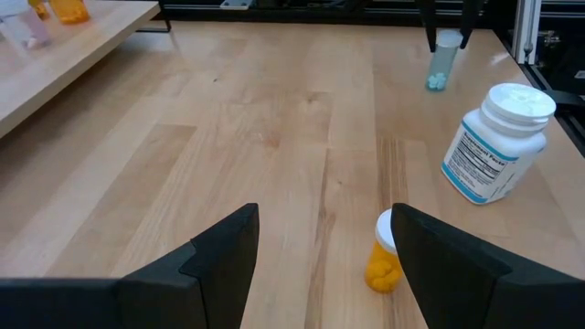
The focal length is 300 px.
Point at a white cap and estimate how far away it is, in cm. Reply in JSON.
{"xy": [382, 240], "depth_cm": 15.2}
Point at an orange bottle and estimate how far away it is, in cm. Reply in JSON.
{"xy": [69, 17], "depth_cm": 40.2}
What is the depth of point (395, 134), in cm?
29.6
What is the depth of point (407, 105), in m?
0.328
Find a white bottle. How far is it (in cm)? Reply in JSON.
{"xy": [498, 143], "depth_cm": 19.7}
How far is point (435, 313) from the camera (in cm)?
7.8
